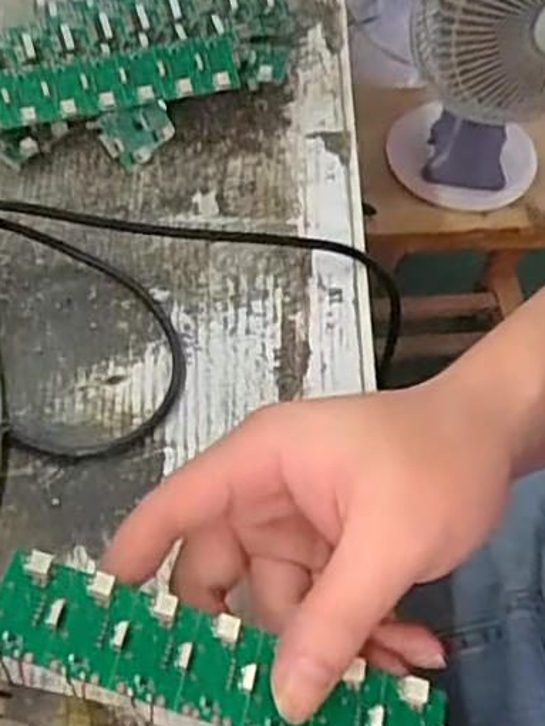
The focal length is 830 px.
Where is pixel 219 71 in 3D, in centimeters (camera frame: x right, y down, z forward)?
(-2.7, -14.8, 42.3)

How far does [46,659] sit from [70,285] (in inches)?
7.74

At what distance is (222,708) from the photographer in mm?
237

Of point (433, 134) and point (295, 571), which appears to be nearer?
point (295, 571)

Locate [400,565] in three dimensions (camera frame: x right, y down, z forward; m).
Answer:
(0.036, 0.058, 0.243)

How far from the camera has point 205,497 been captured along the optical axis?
25.6 cm

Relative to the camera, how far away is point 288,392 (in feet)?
1.170

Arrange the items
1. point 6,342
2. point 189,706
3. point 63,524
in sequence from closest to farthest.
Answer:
point 189,706, point 63,524, point 6,342

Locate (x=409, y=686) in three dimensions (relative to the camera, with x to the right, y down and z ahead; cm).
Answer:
(4.0, 9.7, 25.2)

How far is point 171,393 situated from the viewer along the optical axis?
35.0 cm

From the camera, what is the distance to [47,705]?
0.187 meters

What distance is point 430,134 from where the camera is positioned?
86.6cm

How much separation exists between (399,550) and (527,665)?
188mm

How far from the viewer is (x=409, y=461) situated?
0.827ft

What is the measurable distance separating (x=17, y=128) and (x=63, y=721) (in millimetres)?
304

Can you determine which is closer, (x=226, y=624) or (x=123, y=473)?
(x=226, y=624)

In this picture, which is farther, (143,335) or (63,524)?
(143,335)

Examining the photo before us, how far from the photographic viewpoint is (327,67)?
47.2 cm

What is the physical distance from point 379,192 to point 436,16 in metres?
0.206

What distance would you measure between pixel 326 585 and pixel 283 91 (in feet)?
0.982

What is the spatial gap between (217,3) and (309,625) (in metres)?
0.350

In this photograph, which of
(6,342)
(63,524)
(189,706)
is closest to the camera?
(189,706)

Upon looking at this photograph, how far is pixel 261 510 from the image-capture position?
264 millimetres
